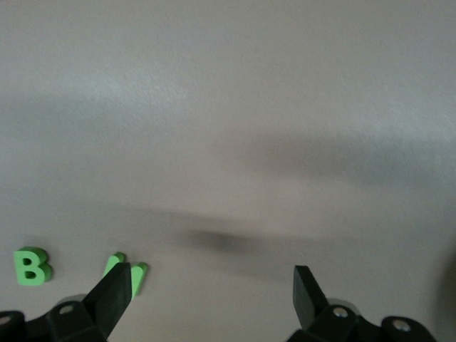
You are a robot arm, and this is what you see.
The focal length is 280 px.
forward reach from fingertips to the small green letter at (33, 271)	58 millimetres
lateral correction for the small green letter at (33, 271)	Left
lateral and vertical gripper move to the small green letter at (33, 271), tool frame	151 millimetres left, then 23 millimetres down
